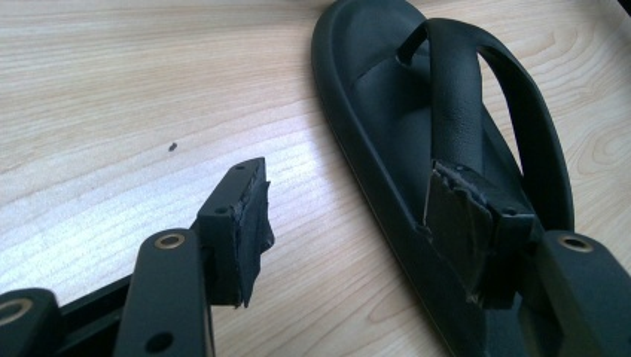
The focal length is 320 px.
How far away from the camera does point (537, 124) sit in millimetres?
186

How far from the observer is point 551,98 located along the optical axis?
29.3cm

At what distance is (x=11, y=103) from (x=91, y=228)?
2.69 inches

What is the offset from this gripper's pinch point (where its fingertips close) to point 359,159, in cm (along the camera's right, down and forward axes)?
(1.4, -1.2, 6.3)

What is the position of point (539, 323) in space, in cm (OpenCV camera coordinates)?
(4.5, 2.9, 6.5)

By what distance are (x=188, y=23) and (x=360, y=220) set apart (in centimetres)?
15.4

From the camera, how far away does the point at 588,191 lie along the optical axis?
0.861ft

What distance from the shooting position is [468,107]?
0.520ft

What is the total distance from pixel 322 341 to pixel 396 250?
5.8 centimetres

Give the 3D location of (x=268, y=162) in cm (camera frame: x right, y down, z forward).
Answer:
(-2.5, -0.9, 17.5)

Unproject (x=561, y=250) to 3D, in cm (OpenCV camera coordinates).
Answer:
(4.9, 1.4, 6.3)

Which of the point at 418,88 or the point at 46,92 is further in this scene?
the point at 418,88

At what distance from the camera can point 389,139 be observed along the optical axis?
182mm

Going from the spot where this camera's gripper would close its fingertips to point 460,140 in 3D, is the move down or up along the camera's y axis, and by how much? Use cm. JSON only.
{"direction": "up", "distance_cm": 2.0}

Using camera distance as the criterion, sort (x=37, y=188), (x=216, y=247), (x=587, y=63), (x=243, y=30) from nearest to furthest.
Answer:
(x=216, y=247), (x=37, y=188), (x=243, y=30), (x=587, y=63)

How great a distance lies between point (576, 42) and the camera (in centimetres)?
35.1

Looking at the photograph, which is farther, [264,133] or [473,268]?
[264,133]

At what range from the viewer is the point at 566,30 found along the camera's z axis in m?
0.35

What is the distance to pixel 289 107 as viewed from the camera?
0.631 feet

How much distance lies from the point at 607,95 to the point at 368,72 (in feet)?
0.98

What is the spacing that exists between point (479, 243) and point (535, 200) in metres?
0.15

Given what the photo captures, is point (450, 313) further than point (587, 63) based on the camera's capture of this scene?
No

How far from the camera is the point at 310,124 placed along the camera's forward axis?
0.19 m

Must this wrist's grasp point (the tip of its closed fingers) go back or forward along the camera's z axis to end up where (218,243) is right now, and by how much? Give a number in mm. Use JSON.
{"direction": "back", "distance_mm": 39}

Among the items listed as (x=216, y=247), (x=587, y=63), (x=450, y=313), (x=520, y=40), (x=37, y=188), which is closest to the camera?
(x=216, y=247)

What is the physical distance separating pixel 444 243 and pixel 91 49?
188 mm

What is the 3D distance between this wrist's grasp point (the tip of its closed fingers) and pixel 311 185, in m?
0.07
